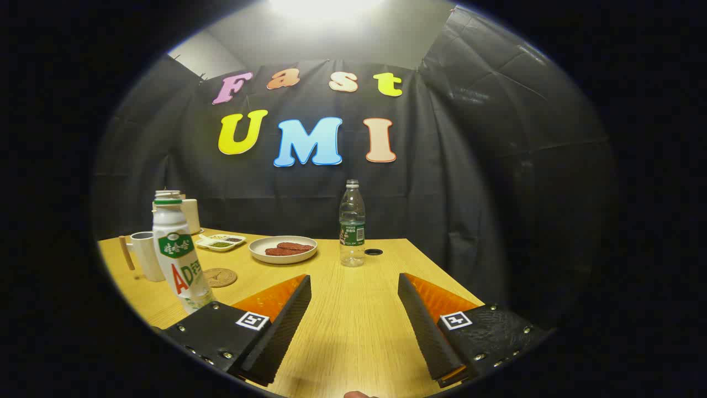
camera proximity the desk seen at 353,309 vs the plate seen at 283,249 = The desk.
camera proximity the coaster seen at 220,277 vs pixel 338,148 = The coaster seen at 220,277.
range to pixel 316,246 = 47.5 cm.
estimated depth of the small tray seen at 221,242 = 45.9 cm.
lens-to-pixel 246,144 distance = 78.2 cm.
